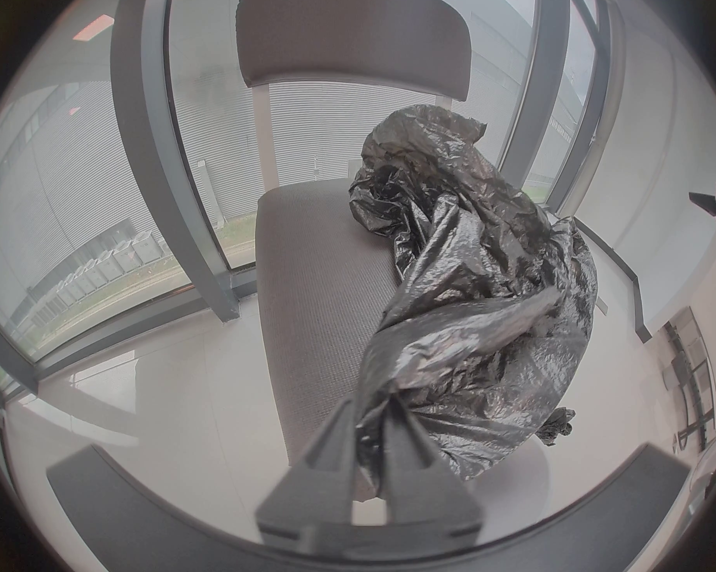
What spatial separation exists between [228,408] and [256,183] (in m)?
0.590

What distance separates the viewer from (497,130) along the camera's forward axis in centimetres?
70.0

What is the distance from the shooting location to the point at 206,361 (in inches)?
17.65

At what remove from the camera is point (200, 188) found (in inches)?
16.39

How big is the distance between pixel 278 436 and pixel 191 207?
1.878 feet

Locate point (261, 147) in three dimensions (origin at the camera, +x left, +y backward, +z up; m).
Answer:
(0.139, -0.237, 0.198)

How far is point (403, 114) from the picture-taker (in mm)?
163

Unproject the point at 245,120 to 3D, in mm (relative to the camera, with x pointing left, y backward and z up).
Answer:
(268, -353, 389)

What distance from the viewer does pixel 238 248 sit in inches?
24.32

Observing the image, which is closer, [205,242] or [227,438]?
[227,438]

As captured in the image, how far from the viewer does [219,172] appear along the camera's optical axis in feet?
1.360

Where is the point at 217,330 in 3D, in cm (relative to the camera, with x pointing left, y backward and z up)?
(41.2, -51.0, -13.0)

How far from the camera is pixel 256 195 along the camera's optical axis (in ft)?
1.700

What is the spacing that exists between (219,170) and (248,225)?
0.644 feet

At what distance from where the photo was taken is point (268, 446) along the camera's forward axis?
0.351 metres

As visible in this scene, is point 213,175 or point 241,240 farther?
point 241,240

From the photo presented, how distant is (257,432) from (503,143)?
1542mm

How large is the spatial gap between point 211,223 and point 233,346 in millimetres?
361

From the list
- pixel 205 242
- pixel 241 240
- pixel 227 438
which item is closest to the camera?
pixel 227 438

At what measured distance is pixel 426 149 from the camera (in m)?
0.159

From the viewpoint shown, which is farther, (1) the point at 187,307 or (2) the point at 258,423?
(1) the point at 187,307

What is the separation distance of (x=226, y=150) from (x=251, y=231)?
268mm

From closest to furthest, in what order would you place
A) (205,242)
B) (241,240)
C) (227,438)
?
(227,438) < (205,242) < (241,240)
